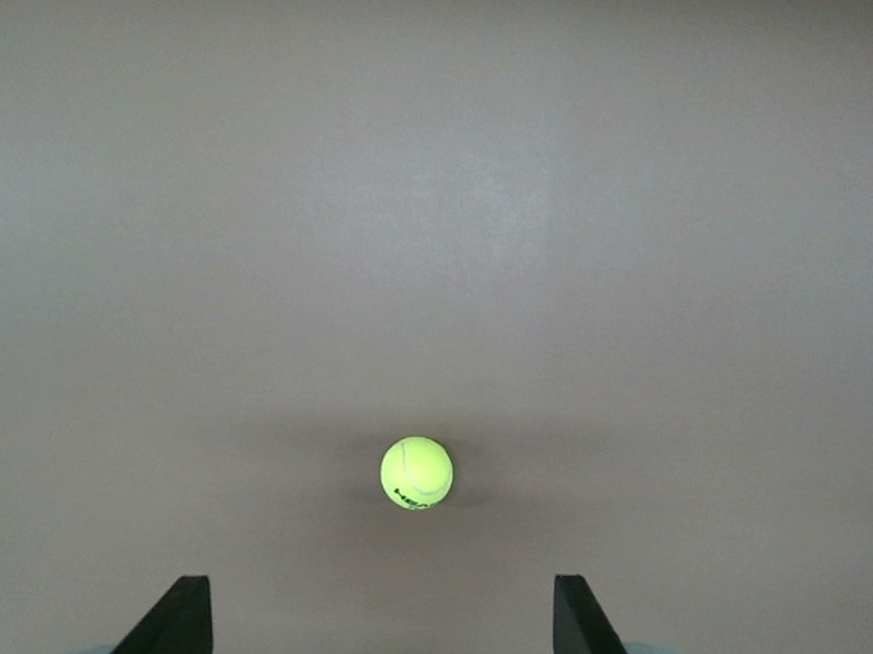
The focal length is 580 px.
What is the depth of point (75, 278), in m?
0.57
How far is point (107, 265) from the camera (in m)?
0.56
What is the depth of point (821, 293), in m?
0.53
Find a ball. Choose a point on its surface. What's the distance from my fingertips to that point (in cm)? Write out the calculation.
Where the fingertips would meet: at (384, 587), depth ≈ 16.4 cm
Ball: at (418, 472), depth ≈ 50.2 cm
Forward = object depth - fingertip depth = 50.2 - 16.4 = 33.8 cm
Right of the fingertips ≈ 0.8 cm
Down from the fingertips ≈ 2.8 cm
Straight-line distance = sqrt(forward^2 + right^2 + down^2) = sqrt(33.8^2 + 0.8^2 + 2.8^2) = 33.9 cm
